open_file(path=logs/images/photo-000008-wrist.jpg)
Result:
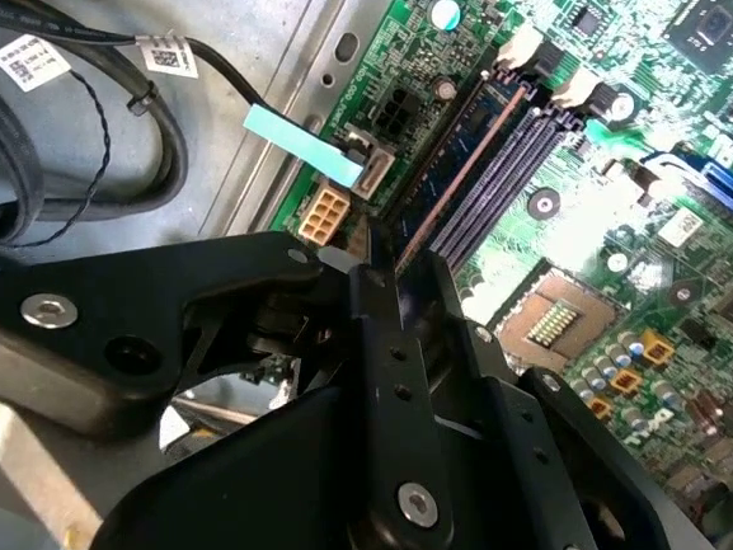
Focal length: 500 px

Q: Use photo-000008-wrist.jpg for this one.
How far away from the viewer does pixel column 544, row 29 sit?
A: The depth is 0.150 m.
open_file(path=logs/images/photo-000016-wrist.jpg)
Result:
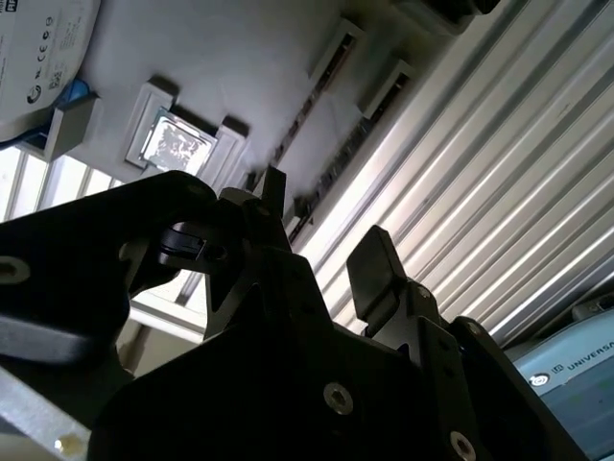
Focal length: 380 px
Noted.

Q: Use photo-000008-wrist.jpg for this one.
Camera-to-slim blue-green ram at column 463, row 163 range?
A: Close to 0.135 m.
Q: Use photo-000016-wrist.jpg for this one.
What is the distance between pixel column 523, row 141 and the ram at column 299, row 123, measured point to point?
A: roughly 0.151 m
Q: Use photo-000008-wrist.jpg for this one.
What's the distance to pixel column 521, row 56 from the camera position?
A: Pixel column 521, row 56 sits about 0.138 m away.
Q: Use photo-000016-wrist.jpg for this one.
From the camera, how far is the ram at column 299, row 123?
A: It's 0.233 m away.
